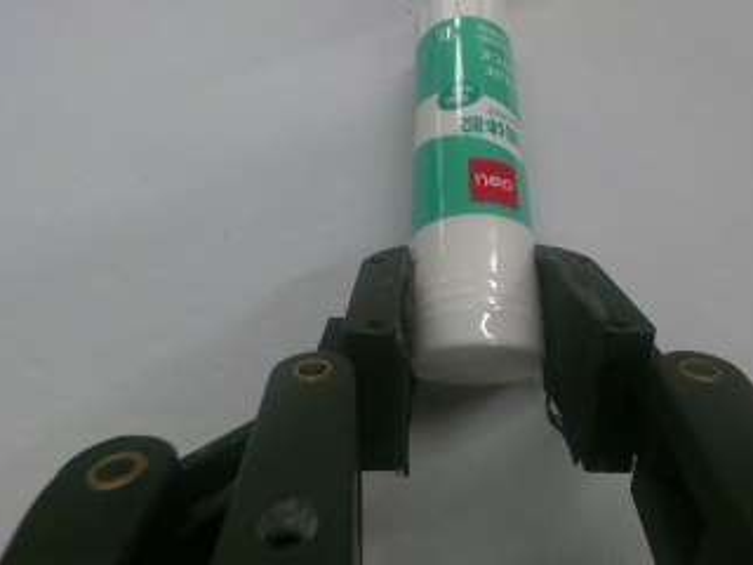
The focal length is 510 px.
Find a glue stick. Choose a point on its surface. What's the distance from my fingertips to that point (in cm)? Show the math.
Where the fingertips would meet: at (466, 291), depth: about 11.2 cm
Glue stick: at (474, 316), depth: about 8.0 cm
Forward = object depth - fingertip depth = 8.0 - 11.2 = -3.2 cm
Right of the fingertips: about -0.2 cm
Down from the fingertips: about 0.3 cm
Total distance = sqrt(forward^2 + right^2 + down^2) = sqrt((-3.2)^2 + (-0.2)^2 + 0.3^2) = 3.2 cm
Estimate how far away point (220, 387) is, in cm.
10.5
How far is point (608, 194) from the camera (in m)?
0.131
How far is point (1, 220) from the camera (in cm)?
11.8
